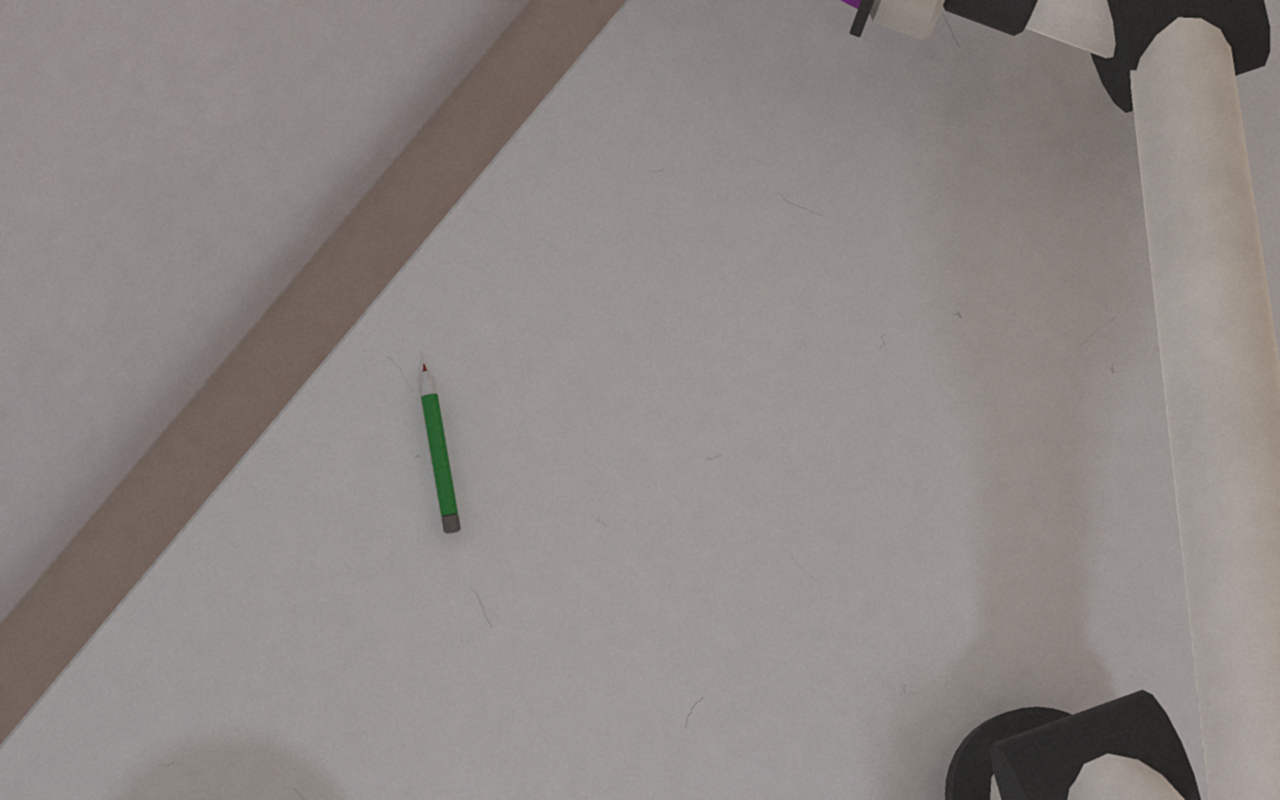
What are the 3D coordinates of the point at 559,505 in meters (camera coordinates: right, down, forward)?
(-0.041, 0.054, 1.168)

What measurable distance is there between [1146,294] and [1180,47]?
15.2cm

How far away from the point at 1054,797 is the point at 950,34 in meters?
0.45

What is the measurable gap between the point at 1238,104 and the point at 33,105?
0.57 m

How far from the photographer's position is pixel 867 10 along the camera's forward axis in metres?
1.11

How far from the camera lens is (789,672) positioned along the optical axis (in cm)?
115.3

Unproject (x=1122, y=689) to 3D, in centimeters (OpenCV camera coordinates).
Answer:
(24.2, 14.5, 115.3)

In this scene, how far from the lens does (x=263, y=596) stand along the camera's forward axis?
3.798ft

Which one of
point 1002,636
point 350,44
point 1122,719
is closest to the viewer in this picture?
point 1122,719

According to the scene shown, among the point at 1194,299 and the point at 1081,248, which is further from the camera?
the point at 1081,248

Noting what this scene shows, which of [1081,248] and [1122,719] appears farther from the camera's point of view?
[1081,248]

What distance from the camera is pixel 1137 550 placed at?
45.92 inches

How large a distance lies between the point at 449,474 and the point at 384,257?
237 millimetres

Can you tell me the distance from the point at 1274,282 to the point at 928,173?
0.19m

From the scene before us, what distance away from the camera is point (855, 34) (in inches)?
44.52

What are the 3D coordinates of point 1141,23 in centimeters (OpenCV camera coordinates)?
(24.1, -18.1, 110.2)

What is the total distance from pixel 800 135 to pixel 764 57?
47 millimetres

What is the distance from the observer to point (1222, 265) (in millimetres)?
993

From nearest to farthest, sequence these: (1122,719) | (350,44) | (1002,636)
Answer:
(1122,719), (350,44), (1002,636)

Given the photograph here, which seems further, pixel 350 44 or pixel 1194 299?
pixel 350 44

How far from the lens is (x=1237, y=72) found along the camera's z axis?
1128 mm

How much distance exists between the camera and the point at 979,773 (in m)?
1.11

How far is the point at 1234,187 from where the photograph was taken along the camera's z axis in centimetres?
102.9
